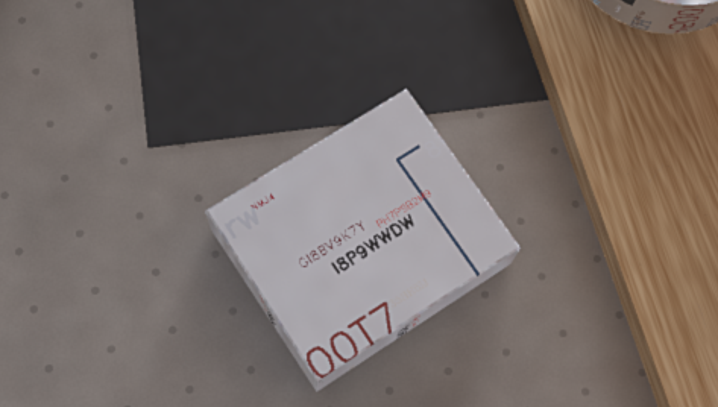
> Please give distance of the box seen at <362, 237> from pixel <15, 283>. Use metres.
0.137 m.
> please estimate depth for pixel <621, 50>
Use metres.
0.503 m.
> i need the depth for the box seen at <362, 237>
Use metres.
0.463 m.
> In this picture, how far from the camera is pixel <683, 375> in metres?
0.464 m.
